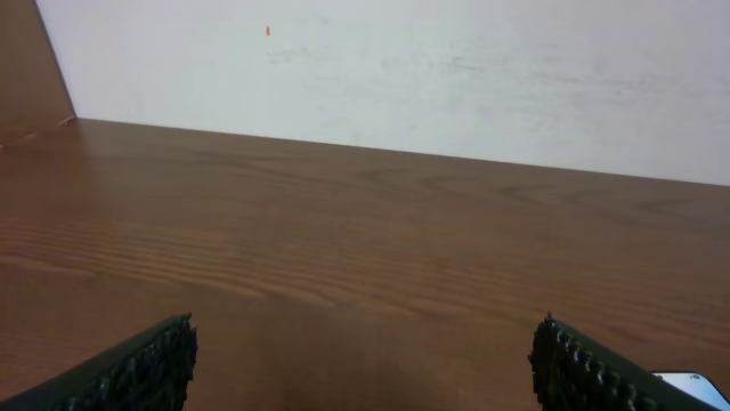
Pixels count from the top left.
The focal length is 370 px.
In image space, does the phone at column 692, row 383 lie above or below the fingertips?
below

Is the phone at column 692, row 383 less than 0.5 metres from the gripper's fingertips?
yes

